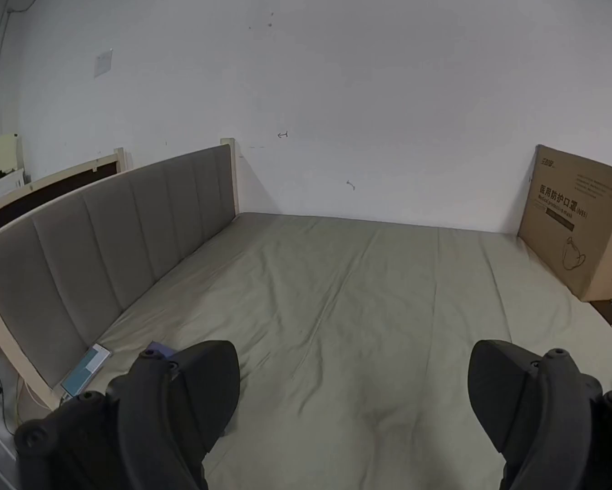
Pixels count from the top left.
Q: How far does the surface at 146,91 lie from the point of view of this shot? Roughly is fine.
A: About 117cm.
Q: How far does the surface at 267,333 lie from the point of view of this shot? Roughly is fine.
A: About 59cm.
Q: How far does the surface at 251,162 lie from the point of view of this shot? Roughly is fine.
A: About 123cm.
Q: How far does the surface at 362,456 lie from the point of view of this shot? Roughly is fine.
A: About 32cm.
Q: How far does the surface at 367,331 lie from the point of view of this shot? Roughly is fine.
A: About 58cm.
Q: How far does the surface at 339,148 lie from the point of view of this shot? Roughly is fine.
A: About 111cm.
